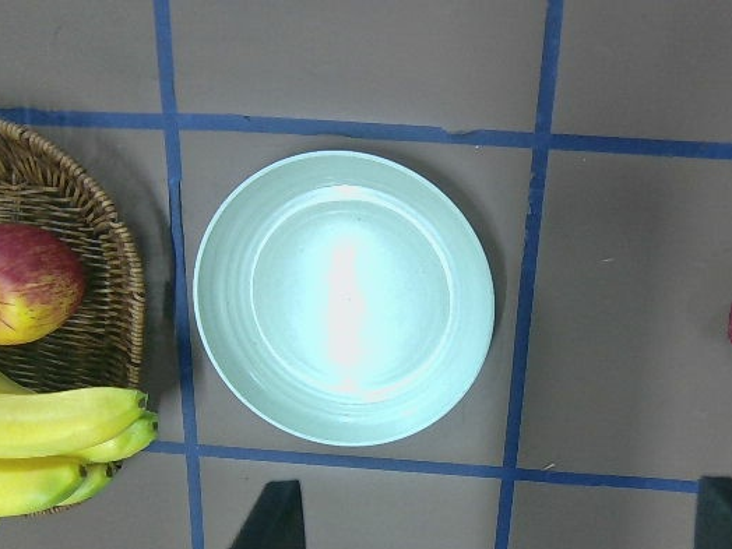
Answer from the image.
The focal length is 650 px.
Question: Figure out the distance from the fingertips to the plate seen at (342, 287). I need it in centimeters.
Answer: Around 29.9 cm

